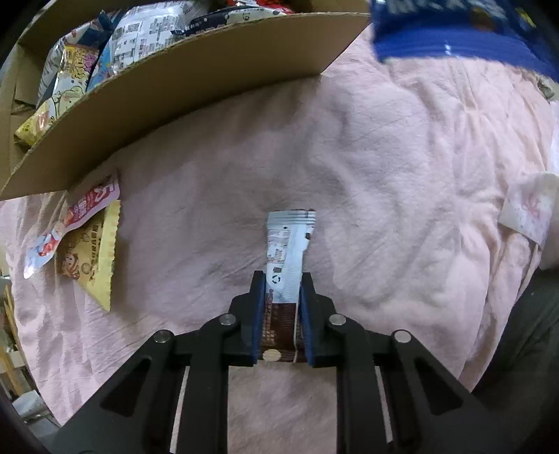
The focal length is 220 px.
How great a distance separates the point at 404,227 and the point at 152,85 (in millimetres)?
157

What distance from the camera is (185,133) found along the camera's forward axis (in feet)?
0.430

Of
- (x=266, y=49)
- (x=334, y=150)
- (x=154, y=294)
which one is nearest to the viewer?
(x=266, y=49)

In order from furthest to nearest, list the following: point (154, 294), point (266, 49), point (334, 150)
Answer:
point (334, 150)
point (154, 294)
point (266, 49)

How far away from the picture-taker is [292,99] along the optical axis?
14.1 cm

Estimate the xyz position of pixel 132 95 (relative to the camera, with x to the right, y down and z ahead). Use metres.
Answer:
(-0.066, -0.057, 0.066)

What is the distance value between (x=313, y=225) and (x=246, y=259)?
0.042 m

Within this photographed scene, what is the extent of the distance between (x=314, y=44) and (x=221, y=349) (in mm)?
147

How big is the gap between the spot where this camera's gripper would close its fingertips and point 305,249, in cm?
3.0

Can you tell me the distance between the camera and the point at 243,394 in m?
0.102

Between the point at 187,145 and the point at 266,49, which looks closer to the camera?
the point at 266,49

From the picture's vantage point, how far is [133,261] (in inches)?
4.54

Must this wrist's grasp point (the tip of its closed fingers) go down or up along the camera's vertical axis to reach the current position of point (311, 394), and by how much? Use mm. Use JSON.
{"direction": "down", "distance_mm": 69}

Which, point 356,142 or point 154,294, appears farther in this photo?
point 356,142

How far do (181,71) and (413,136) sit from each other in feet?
0.526

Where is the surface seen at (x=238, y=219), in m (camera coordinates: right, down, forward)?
(-0.024, -0.003, 0.124)

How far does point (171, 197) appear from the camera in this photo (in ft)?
0.406

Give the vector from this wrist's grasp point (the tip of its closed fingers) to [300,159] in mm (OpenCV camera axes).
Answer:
(13, -76, 2)

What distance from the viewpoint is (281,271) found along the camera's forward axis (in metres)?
0.111

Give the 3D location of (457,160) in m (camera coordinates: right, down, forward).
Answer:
(0.151, -0.055, 0.132)

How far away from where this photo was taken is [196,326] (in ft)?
0.365

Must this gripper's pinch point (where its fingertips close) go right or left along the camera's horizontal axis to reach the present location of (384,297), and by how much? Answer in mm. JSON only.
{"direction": "right", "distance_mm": 62}

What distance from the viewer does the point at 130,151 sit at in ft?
0.411

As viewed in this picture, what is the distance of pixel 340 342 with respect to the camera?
69 millimetres

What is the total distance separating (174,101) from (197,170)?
0.047m

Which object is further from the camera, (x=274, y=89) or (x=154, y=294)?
(x=274, y=89)

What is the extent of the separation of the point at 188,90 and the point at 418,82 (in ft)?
0.674
